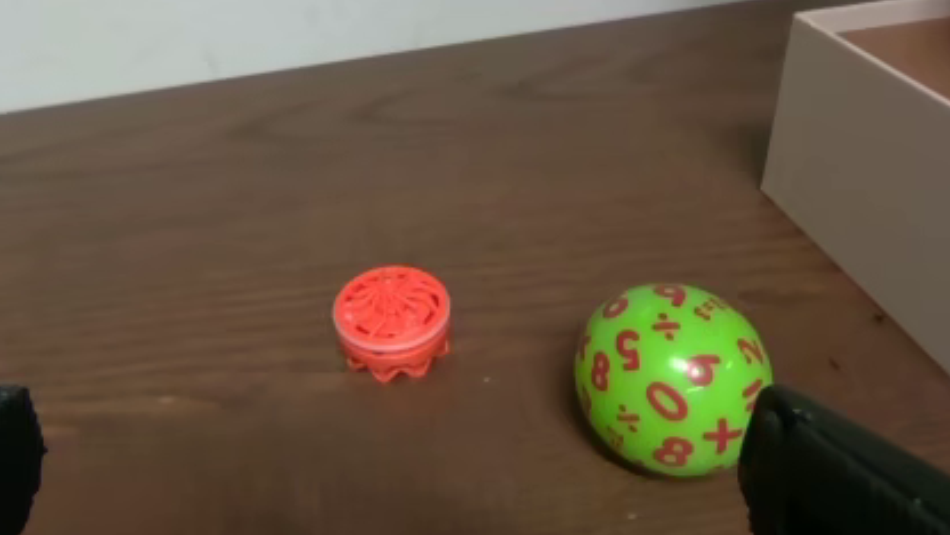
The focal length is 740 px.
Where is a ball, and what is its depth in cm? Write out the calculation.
Pixel: (674, 369)
Edges: (631, 460), (705, 291)
Span in pixels = √((705 - 631)² + (460 - 291)²) = 184 px
Physical span ≈ 6.2 cm
Depth = focal length × physical span / span in pixels = 740 × 6.2 / 184 = 24.9 cm
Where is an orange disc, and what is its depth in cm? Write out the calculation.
Pixel: (389, 309)
Edges: (334, 323), (448, 323)
Span in pixels = 448 - 334 = 114 px
Physical span ≈ 4.9 cm
Depth = focal length × physical span / span in pixels = 740 × 4.9 / 114 = 31.8 cm
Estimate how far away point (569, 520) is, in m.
0.256
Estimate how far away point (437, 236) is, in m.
0.401
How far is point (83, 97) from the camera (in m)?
0.597
